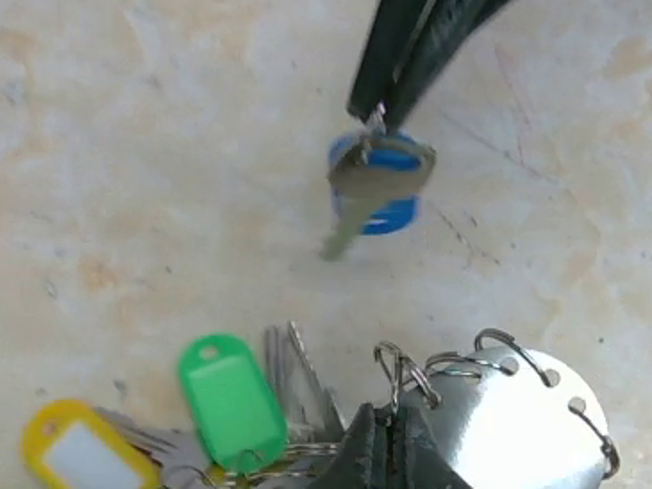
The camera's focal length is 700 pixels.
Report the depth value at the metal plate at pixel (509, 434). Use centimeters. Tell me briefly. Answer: In camera coordinates, the metal plate at pixel (509, 434) has a depth of 15.4 cm.
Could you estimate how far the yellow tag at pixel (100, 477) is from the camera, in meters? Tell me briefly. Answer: Looking through the camera, the yellow tag at pixel (100, 477) is about 0.181 m away.
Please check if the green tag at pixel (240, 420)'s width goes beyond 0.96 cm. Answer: yes
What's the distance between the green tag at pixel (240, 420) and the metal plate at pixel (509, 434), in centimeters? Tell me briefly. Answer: Straight-line distance, the green tag at pixel (240, 420) to the metal plate at pixel (509, 434): 7.8 cm.
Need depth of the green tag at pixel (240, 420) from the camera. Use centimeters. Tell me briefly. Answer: In this image, the depth of the green tag at pixel (240, 420) is roughly 19.3 cm.
